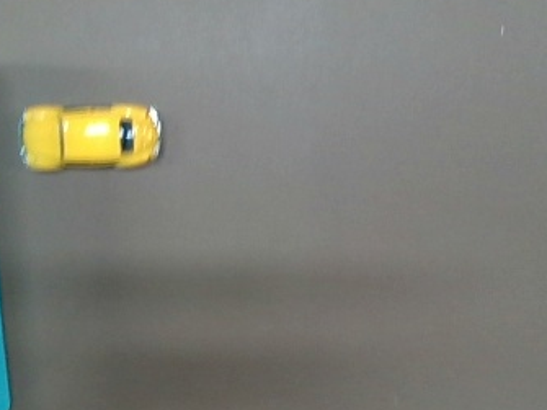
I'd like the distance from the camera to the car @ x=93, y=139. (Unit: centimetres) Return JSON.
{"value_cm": 47.6}
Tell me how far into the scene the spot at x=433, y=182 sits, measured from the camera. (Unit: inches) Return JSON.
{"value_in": 20.5}
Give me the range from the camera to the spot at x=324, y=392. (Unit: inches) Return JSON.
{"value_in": 21.2}
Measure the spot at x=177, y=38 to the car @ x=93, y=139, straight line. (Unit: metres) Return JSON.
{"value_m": 0.103}
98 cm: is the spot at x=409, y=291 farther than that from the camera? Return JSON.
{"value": false}
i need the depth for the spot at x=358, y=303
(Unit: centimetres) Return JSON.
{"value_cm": 53.0}
